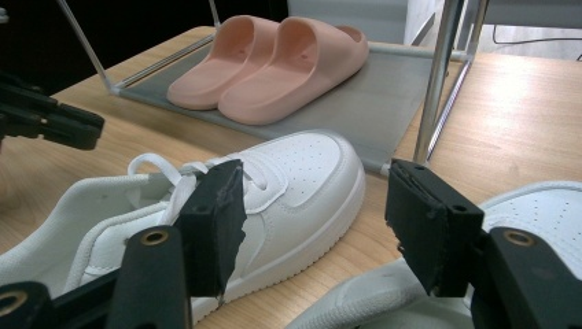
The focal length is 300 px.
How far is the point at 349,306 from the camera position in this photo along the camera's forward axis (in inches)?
3.72

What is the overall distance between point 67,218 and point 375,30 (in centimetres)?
180.6

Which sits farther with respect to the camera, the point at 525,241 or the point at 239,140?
the point at 239,140

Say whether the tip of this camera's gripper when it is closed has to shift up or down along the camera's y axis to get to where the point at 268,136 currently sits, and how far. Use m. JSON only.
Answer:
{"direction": "up", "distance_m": 0.037}

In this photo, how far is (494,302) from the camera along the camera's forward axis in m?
0.064

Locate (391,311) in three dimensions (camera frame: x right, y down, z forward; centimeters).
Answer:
(3.2, 4.6, 9.2)

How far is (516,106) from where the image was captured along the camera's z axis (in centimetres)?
32.2

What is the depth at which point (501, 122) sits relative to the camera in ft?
1.003

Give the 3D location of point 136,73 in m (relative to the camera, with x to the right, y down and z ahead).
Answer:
(-0.268, -0.158, 0.517)

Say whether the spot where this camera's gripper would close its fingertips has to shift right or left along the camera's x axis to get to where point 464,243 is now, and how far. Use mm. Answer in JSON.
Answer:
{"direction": "right", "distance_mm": 33}

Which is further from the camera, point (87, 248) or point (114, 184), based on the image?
point (114, 184)

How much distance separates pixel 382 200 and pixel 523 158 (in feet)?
0.454

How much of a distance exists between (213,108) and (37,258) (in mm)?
254

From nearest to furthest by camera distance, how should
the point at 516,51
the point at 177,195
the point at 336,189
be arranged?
the point at 177,195, the point at 336,189, the point at 516,51

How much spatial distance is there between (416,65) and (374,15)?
1.423 m

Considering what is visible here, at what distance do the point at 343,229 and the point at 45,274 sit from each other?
194mm

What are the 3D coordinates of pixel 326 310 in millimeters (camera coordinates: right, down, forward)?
(12, 49, 99)

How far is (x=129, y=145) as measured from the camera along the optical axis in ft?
1.197

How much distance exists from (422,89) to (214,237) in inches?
14.20

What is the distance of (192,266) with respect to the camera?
0.074 meters

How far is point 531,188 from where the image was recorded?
0.574 feet

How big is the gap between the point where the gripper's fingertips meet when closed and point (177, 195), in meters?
0.074

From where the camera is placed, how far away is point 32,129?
24.4 centimetres

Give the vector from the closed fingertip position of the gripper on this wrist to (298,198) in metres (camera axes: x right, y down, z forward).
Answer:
(-0.004, 0.015, 0.080)

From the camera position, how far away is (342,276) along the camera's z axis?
0.209m

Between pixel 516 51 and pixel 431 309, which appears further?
pixel 516 51

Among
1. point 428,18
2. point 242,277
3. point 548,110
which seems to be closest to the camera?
point 242,277
